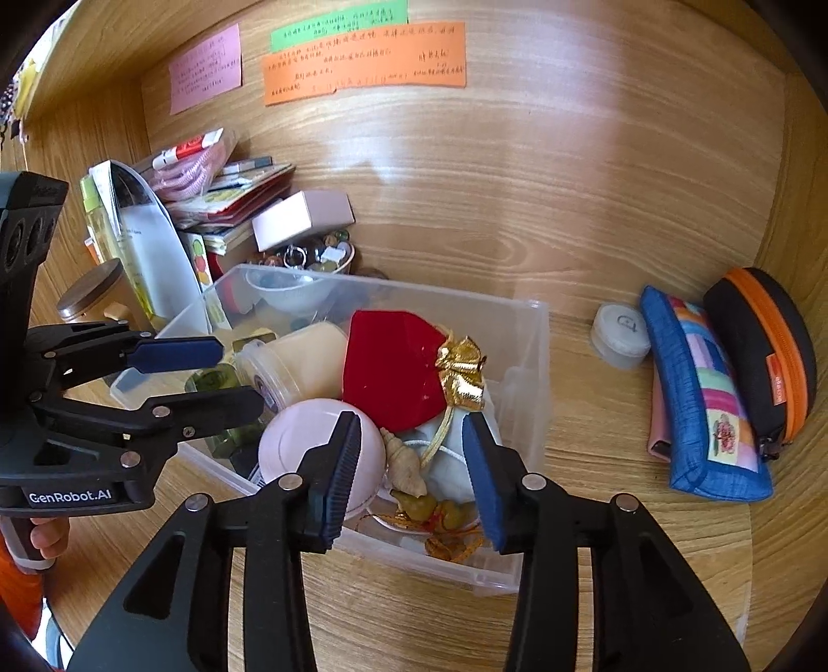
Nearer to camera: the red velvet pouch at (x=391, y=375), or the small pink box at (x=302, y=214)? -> The red velvet pouch
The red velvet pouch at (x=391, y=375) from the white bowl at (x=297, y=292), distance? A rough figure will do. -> About 13 cm
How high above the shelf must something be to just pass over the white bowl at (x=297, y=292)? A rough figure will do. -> About 7 cm
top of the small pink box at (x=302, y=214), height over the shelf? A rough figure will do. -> About 12 cm
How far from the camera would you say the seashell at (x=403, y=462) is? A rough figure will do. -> About 15 cm
